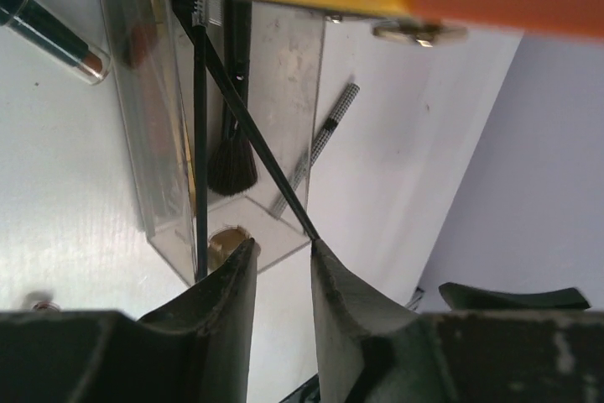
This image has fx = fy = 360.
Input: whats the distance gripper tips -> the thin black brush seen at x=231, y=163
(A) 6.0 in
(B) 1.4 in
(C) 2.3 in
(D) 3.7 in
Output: D
